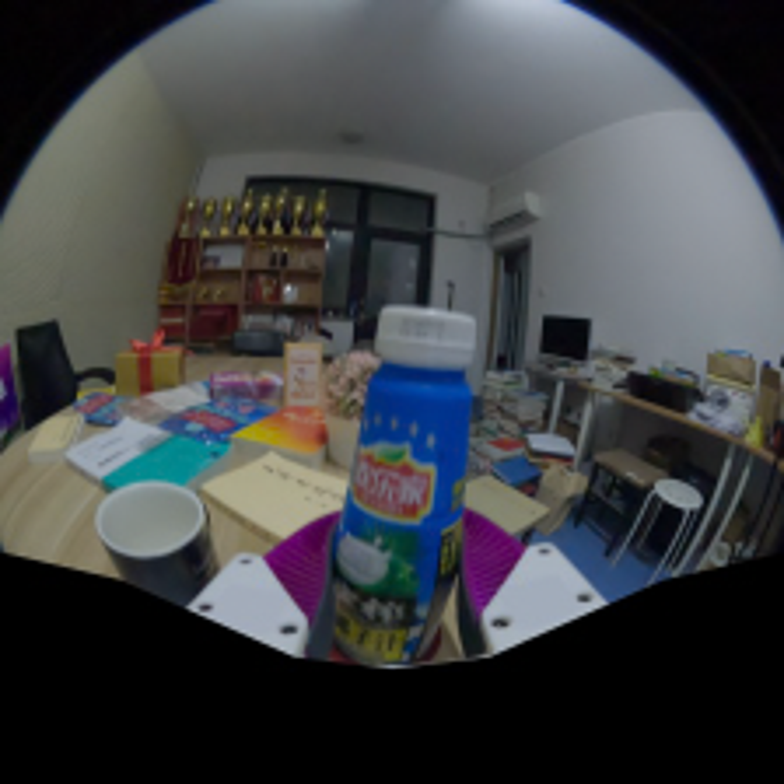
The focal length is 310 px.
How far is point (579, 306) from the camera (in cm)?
222.2
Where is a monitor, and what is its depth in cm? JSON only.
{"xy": [561, 337], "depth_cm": 241.2}
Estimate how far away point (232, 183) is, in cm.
255.3
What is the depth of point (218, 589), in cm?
6.8
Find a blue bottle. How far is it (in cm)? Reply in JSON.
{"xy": [397, 537], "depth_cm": 9.7}
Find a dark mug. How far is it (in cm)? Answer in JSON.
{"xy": [155, 533], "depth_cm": 14.4}
